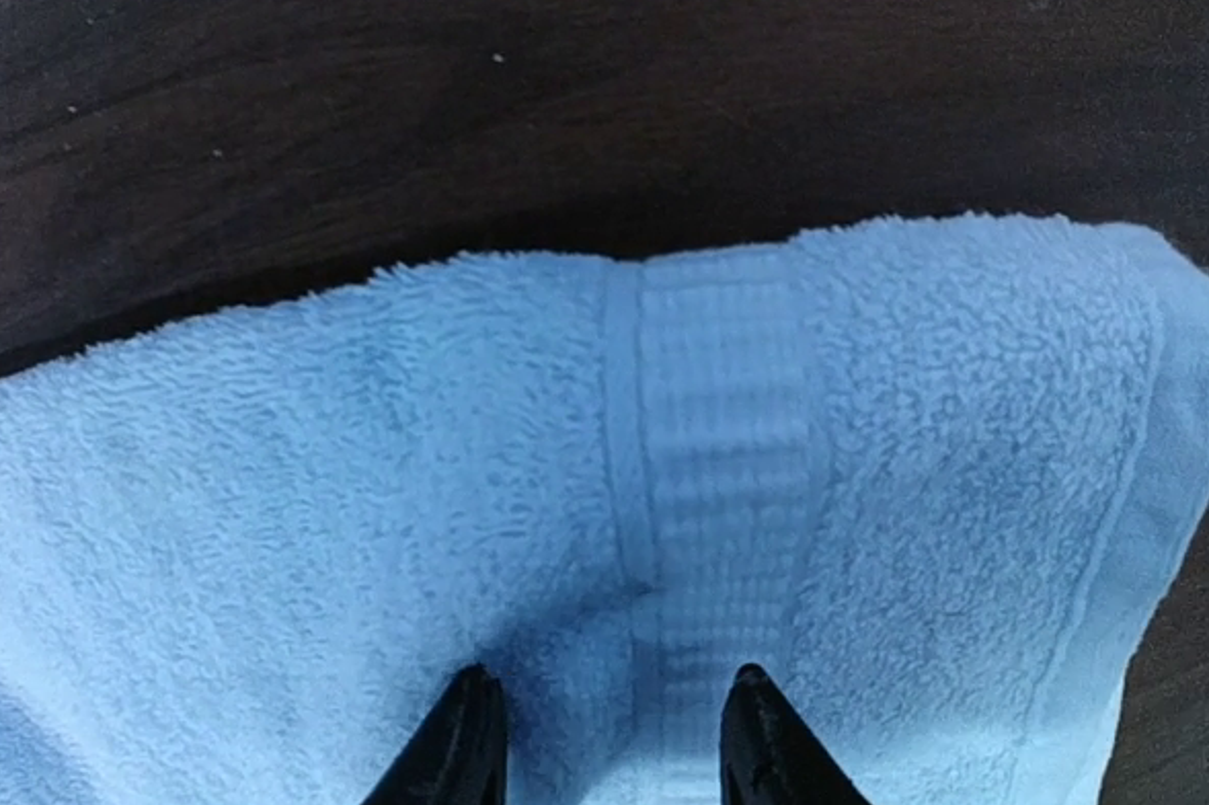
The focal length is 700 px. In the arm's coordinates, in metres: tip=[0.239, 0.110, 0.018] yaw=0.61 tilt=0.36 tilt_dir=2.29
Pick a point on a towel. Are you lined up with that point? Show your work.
Towel: at (891, 463)
Spot straight below the gripper: (610, 699)
Gap right in the image ≈ 0.037 m
Gap up in the image ≈ 0.037 m
Image right, in the arm's axes = (cos(yaw), sin(yaw)) = (cos(0.61), sin(0.61)) = (0.820, 0.573)
Image up, in the arm's axes = (-sin(yaw), cos(yaw)) = (-0.573, 0.820)
Move = gap right × image right + gap up × image up = 0.037 × (0.820, 0.573) + 0.037 × (-0.573, 0.820) = (0.009, 0.052) m
New position = tip + move = (0.239, 0.110) + (0.009, 0.052) = (0.248, 0.162) m
Length of the move = √(0.009² + 0.052²) = 0.053 m
Lined up (within 0.02 m)? 0.053 ≥ 0.02, so no
